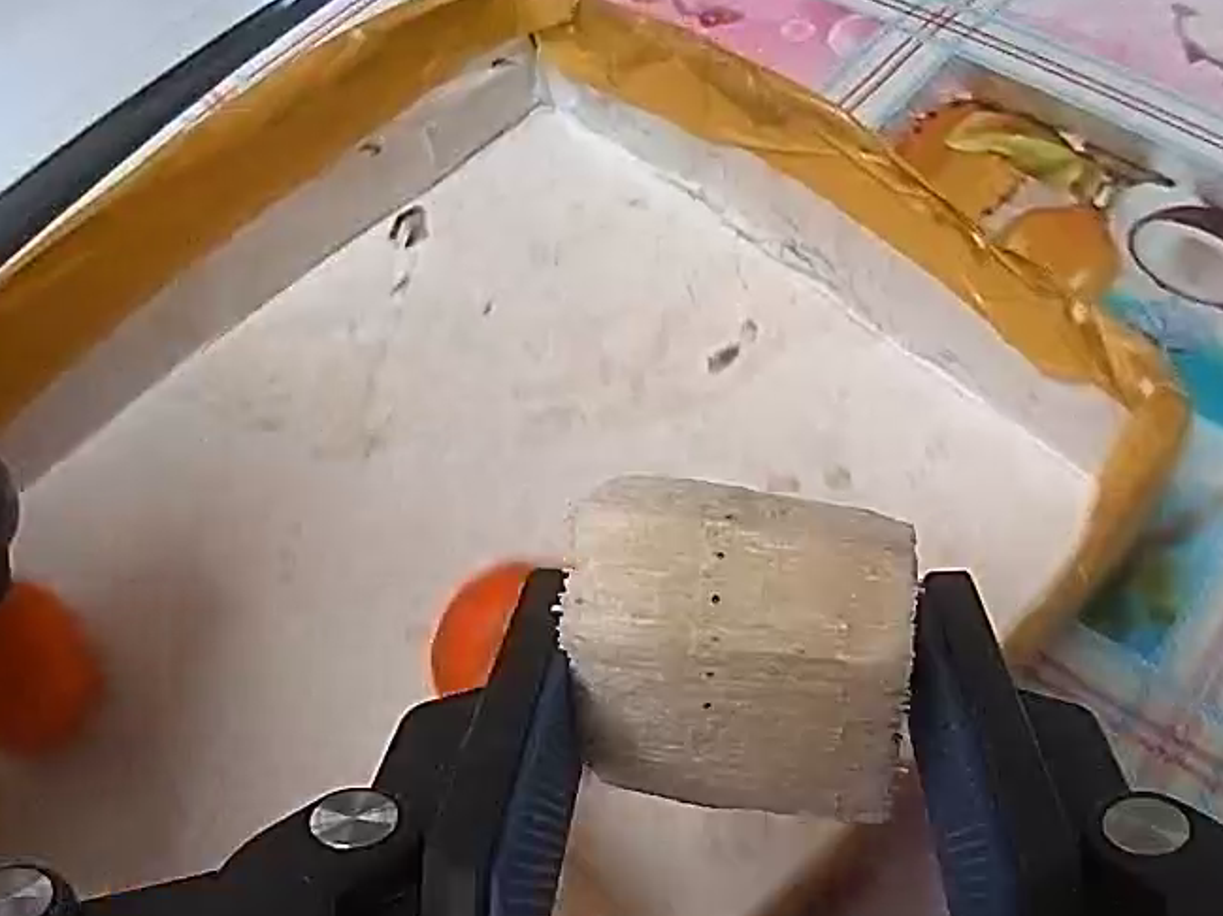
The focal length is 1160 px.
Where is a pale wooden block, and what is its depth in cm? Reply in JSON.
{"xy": [739, 630], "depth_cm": 10.3}
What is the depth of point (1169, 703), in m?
0.186
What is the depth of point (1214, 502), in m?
0.212
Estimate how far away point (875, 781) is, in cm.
10.6
